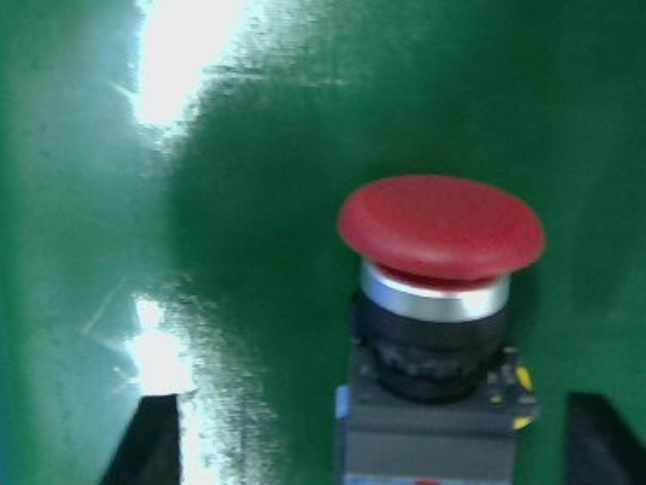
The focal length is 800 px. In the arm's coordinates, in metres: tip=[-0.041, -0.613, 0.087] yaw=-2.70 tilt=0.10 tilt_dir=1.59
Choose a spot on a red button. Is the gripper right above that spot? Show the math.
Red button: at (441, 230)
Spot straight below the gripper: (381, 405)
Error right in the picture ~ 0.013 m
Error up in the picture ~ 0.037 m
Picture right, in the arm's axes = (cos(yaw), sin(yaw)) = (cos(-2.70), sin(-2.70)) = (-0.904, -0.427)
Picture up, in the arm's axes = (-sin(yaw), cos(yaw)) = (0.427, -0.904)
Move = error right * picture right + error up * picture up = 0.013 * (-0.904, -0.427) + 0.037 * (0.427, -0.904) = (0.004, -0.039) m
Goal = tip + move = (-0.041, -0.613) + (0.004, -0.039) = (-0.037, -0.652) m
Length of the move = sqrt(0.004**2 + (-0.039)**2) = 0.039 m
Lined up (within 0.02 m)? 0.039 >= 0.02, so no
